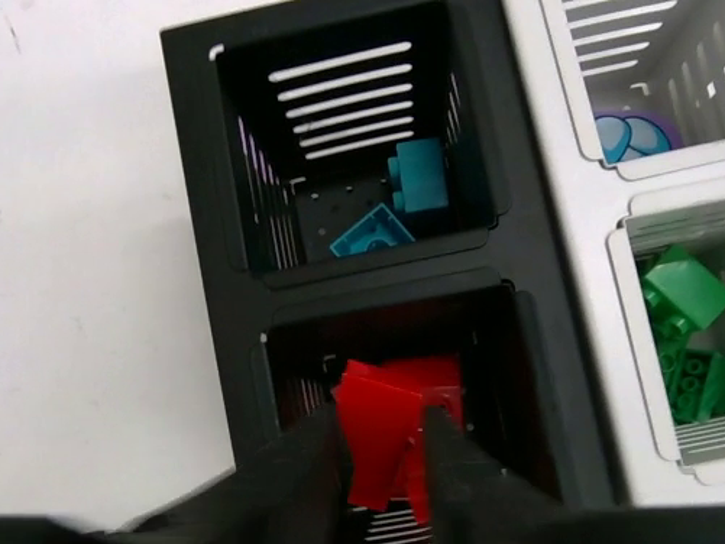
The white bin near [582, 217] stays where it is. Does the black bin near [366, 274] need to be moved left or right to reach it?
right
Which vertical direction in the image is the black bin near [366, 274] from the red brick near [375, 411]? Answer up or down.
up
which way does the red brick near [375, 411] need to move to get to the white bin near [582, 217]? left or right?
right
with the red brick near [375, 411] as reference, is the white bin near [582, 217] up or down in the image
up
